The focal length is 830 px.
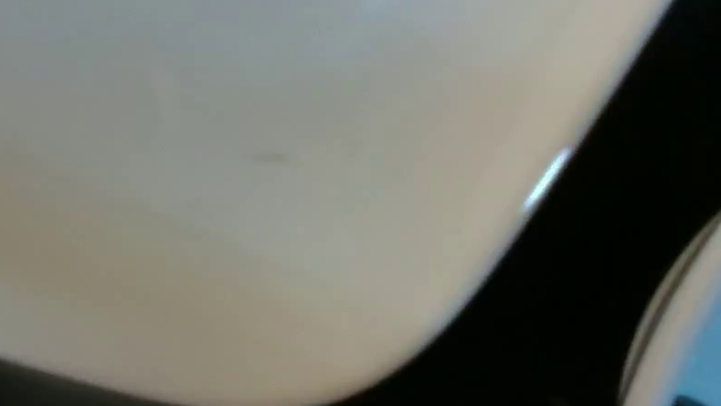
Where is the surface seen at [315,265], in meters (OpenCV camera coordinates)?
(-0.007, 0.010, 0.137)

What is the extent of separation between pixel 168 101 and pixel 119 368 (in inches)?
1.70

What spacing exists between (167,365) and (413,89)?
0.193 feet

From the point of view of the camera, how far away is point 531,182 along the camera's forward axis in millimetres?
138

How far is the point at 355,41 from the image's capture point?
0.13 meters

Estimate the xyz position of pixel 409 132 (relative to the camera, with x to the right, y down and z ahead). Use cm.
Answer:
(0.8, -1.1, 13.3)

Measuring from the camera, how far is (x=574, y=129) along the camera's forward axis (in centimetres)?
13.7

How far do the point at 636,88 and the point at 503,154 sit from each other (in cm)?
2.4

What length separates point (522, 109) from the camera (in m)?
0.14

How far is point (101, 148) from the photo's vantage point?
0.13 metres

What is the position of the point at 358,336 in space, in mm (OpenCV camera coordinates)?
(0, 23, 140)

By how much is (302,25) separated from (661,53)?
0.187 ft

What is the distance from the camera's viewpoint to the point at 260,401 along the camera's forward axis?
0.14 m

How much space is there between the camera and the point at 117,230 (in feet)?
0.42

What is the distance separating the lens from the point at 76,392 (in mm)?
138

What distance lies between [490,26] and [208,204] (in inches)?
2.03

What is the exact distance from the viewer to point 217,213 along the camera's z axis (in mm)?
132
